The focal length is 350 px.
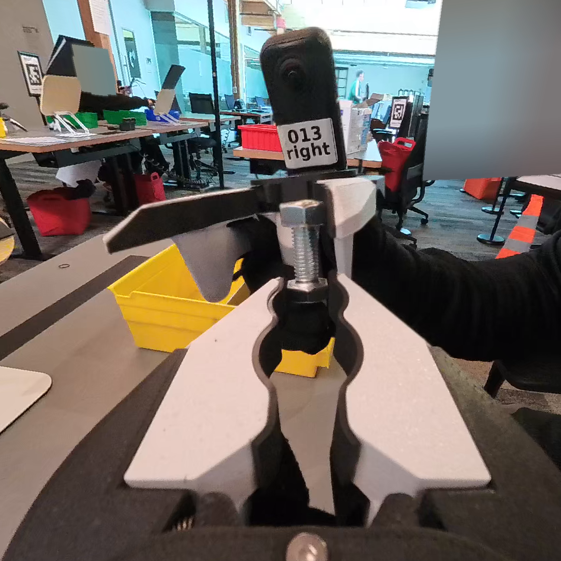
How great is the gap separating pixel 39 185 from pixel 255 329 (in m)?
5.14

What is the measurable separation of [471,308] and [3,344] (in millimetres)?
623

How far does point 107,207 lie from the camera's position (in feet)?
11.97

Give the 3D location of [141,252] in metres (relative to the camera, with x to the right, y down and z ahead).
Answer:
(-0.316, -0.059, 0.851)

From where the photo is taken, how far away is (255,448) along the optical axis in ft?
0.22

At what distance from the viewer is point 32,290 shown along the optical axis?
677 mm

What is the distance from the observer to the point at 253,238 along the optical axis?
0.23 meters

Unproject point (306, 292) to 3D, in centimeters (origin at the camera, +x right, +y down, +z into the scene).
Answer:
(1.0, 0.5, 13.2)

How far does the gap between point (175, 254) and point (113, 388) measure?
0.24 m

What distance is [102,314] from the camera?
1.987 feet

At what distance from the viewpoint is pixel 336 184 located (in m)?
0.15

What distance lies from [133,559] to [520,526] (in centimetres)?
5.9

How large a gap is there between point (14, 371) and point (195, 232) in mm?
437

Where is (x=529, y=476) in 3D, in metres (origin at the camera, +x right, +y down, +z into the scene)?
(0.045, 0.036, 0.056)

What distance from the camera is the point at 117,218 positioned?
11.019 ft

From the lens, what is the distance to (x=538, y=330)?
326 mm

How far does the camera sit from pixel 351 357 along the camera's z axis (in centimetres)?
9.6
